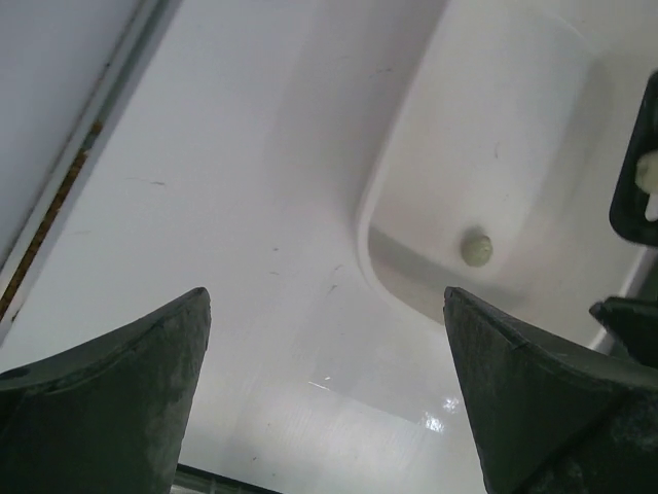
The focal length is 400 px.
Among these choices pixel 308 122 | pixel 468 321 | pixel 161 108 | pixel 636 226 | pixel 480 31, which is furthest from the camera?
pixel 480 31

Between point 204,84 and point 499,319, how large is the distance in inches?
12.26

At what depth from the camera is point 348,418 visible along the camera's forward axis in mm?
400

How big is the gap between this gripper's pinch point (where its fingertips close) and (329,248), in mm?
226

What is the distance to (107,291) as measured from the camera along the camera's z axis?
0.329m

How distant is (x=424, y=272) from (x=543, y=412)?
32.5cm

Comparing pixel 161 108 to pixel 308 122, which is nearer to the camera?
pixel 161 108

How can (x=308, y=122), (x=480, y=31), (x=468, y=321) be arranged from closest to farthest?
(x=468, y=321) < (x=308, y=122) < (x=480, y=31)

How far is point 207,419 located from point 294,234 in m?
0.187

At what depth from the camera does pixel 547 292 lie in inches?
17.07

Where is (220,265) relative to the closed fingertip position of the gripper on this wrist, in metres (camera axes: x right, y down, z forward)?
(-0.096, -0.003, 0.201)

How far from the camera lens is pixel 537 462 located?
83mm

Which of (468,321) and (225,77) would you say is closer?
(468,321)

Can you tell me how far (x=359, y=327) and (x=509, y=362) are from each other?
0.302 meters

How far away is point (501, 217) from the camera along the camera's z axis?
419 millimetres

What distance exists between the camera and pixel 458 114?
1.290 ft

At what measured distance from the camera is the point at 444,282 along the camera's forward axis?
0.409m

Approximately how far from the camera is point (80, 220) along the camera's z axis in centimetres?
31.8

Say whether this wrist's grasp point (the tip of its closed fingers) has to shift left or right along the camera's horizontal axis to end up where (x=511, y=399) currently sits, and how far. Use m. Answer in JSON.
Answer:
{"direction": "right", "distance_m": 0.045}

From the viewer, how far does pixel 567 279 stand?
425mm

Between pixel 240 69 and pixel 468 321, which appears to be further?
pixel 240 69

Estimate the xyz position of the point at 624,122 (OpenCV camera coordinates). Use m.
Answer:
(0.317, -0.135, 0.429)

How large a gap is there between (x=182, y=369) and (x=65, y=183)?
0.299 meters

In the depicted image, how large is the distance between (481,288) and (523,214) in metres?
0.092

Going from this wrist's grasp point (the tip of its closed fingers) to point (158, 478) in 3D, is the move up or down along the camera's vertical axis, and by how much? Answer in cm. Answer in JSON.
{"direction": "down", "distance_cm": 4.2}

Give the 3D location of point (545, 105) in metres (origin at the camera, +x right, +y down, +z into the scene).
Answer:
(0.225, -0.150, 0.419)

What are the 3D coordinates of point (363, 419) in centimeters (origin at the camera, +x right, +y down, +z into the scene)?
(3.2, 17.4, 40.5)
